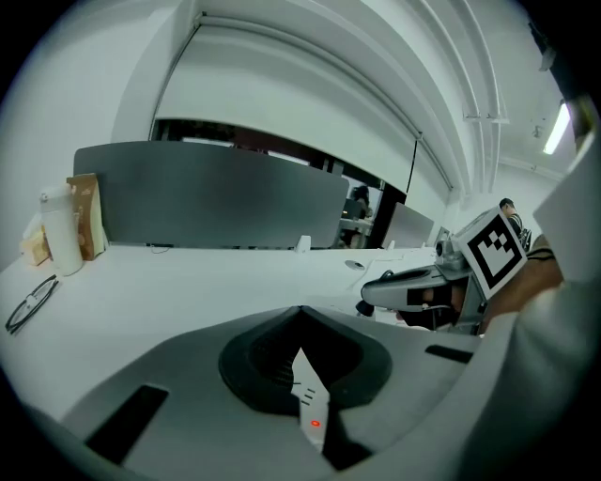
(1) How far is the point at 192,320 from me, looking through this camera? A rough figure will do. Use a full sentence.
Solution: The camera is separated from the point at 192,320 by 152 mm.
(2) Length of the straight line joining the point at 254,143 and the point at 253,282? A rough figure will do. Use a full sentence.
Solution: The 3D distance between the point at 254,143 and the point at 253,282 comes to 628 mm.
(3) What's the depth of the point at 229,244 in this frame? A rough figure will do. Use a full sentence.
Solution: Looking through the camera, the point at 229,244 is about 345 mm away.
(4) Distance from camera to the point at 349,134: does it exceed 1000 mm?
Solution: nope
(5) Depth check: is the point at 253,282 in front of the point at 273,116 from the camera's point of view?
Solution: yep
